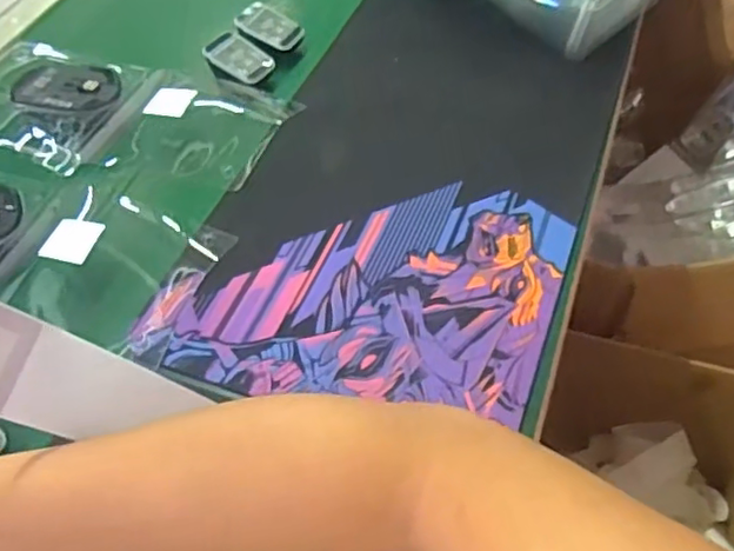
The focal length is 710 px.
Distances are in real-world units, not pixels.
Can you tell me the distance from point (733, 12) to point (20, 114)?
0.98 m

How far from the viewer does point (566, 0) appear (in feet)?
2.33

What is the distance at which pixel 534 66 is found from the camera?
70.1 cm

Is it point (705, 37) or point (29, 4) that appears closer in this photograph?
point (29, 4)

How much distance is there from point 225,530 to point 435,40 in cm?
58.5

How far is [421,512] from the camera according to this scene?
277mm

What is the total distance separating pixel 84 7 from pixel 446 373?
707 millimetres

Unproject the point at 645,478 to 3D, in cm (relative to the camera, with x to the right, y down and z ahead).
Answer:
(34.5, 25.2, 87.6)

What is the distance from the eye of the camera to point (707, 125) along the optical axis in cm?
108.9

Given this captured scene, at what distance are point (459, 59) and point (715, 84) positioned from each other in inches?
23.17

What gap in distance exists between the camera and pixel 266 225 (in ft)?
1.95

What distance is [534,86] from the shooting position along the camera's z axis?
2.241 ft

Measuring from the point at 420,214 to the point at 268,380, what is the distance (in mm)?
191

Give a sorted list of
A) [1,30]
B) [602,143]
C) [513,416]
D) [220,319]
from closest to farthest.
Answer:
1. [513,416]
2. [220,319]
3. [602,143]
4. [1,30]

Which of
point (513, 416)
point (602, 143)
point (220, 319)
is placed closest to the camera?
point (513, 416)

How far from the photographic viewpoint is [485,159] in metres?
0.63

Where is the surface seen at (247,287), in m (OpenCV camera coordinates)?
(-0.094, 0.010, 0.558)

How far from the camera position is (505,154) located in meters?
0.63

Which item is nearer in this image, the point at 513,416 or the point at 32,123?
the point at 513,416

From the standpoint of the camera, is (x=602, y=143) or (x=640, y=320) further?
(x=640, y=320)

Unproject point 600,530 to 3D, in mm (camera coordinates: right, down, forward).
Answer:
(79, 86, 238)

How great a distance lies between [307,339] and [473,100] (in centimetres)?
30.3

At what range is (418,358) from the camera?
510 mm
